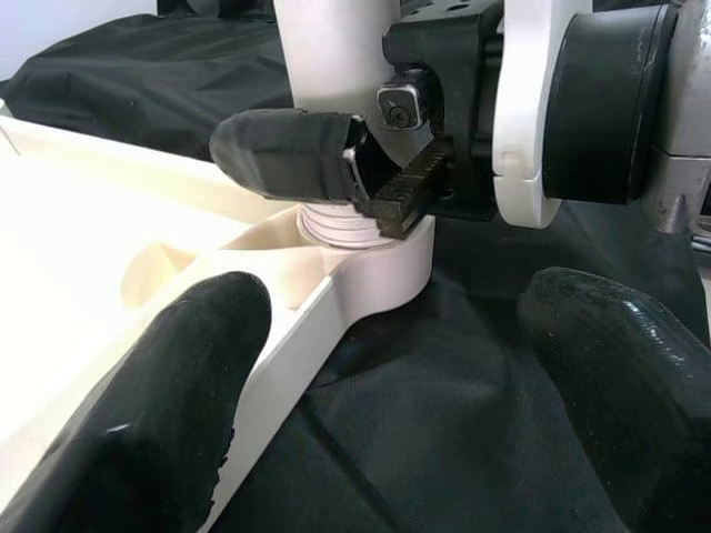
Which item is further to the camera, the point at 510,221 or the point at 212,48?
the point at 212,48

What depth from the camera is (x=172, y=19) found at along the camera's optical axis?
1.785 ft

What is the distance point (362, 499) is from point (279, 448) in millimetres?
34

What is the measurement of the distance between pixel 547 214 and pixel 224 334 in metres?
0.097

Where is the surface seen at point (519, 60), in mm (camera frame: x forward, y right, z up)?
(107, 38, 48)

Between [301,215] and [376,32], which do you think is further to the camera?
[301,215]

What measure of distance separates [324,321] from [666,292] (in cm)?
13.5

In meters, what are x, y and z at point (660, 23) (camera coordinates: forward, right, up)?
(0.099, 0.066, 0.053)

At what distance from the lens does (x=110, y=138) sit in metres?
0.317

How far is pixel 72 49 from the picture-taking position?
0.436m

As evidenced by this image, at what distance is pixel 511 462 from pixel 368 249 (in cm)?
8.4

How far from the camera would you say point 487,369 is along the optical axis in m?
0.159

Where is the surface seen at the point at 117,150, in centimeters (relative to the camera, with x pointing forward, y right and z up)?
(25.3, -13.5, 6.4)

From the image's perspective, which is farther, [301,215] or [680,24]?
[301,215]

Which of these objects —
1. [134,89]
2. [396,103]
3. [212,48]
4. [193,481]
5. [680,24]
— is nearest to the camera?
[193,481]

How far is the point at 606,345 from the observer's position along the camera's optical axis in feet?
0.231

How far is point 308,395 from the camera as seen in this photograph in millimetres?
167

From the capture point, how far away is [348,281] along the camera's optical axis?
0.172 metres

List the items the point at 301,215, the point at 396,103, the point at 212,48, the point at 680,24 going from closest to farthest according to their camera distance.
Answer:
1. the point at 680,24
2. the point at 396,103
3. the point at 301,215
4. the point at 212,48

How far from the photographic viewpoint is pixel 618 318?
7.0 centimetres

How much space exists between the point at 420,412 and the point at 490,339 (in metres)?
0.039

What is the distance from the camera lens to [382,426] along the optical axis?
151 millimetres
